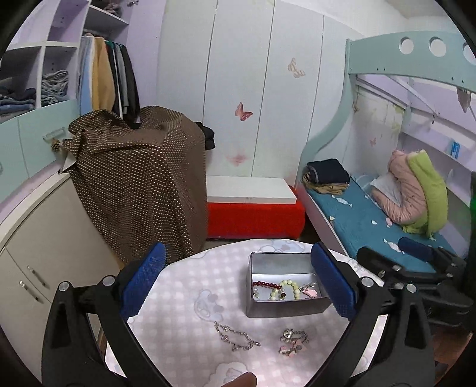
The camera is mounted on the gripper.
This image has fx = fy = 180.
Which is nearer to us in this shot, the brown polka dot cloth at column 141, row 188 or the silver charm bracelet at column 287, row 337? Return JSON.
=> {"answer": "silver charm bracelet"}
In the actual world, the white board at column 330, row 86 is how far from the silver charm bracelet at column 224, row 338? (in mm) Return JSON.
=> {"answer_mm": 1512}
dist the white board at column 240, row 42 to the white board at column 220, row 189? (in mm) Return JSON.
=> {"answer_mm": 1028}
